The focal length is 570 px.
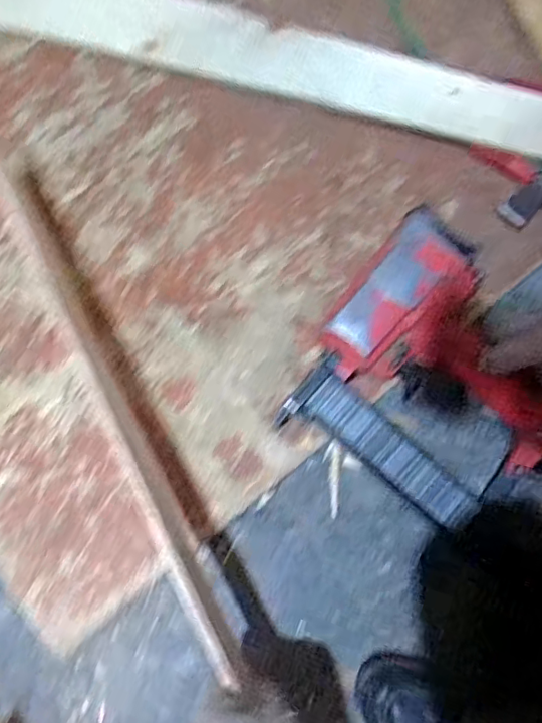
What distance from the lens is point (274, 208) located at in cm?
60.4

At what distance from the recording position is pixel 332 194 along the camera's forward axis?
60.6 cm

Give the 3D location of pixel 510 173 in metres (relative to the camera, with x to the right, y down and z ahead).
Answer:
(0.251, -0.197, 0.600)

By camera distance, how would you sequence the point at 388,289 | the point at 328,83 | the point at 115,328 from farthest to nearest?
the point at 328,83
the point at 115,328
the point at 388,289

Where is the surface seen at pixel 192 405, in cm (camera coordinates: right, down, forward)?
(-7.7, 4.3, 54.9)

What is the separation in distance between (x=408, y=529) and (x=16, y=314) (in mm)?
440

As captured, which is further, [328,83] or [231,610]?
[328,83]

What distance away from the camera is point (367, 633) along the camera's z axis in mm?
512

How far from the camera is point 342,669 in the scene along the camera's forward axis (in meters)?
0.502

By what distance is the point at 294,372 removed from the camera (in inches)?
21.73

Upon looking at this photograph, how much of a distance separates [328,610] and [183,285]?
13.53 inches

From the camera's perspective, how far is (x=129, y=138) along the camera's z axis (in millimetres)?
640

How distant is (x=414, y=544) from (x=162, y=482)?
9.59 inches

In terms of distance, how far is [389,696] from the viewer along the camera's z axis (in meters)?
0.475

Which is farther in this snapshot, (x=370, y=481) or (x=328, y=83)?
(x=328, y=83)

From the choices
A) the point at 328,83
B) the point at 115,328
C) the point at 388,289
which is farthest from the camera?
the point at 328,83

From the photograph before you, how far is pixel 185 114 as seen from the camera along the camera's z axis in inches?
24.76

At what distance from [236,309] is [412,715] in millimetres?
393

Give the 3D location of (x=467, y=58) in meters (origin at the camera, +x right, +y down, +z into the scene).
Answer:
(0.255, -0.393, 0.745)

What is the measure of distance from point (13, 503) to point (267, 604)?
0.830 feet

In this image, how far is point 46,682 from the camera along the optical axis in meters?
0.496

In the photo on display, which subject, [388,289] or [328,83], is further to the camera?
[328,83]

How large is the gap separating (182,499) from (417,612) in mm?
239
